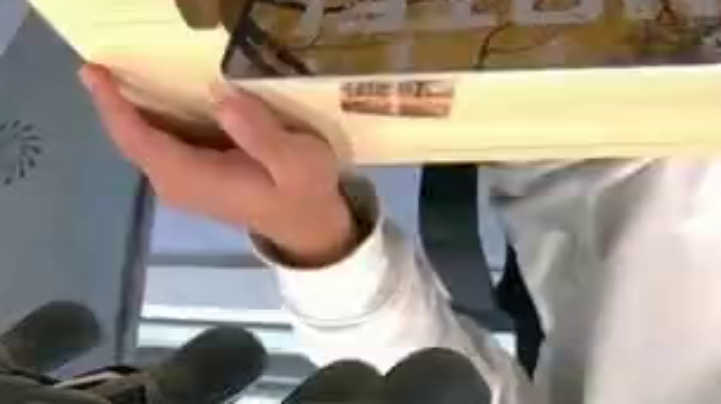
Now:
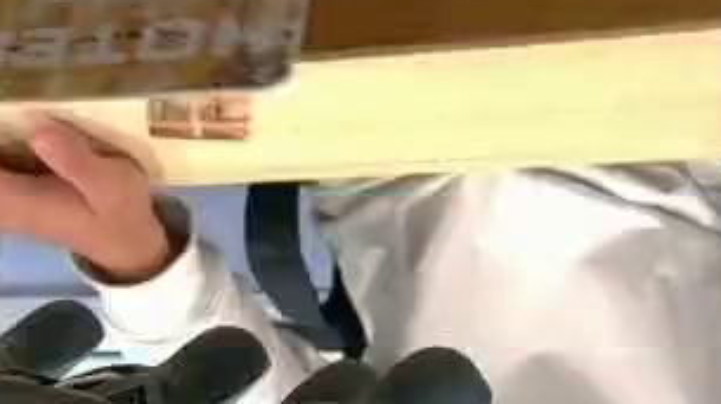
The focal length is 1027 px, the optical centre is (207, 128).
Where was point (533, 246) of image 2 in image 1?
out of view
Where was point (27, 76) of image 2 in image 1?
[357, 44]
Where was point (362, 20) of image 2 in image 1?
out of view
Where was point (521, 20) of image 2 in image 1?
out of view
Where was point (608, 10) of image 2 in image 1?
out of view
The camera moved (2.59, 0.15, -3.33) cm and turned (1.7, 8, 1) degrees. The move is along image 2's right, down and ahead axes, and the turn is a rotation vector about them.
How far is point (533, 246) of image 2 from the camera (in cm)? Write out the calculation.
Match in image 1: out of view, so can't triangulate
Depth ≈ 87.3 cm
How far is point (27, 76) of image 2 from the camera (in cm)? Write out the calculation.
Match in image 1: (357, 44)
Lens distortion: small
Without the rotation = (357, 44) rotated by (-1.7, -8, -1) degrees = (211, 74)
Disparity in x = 211 − 27 = 184 px
Pixels from centre = 211 − 207 = 4 px
Depth = (focal length × move right − pixels from centre × move ahead) ÷ disparity = (1027 × 2.59 − 4 × (-3.33)) ÷ 184 = (2659.93 − (-13.32)) ÷ 184 = 2673.25 ÷ 184 = 14.5 cm
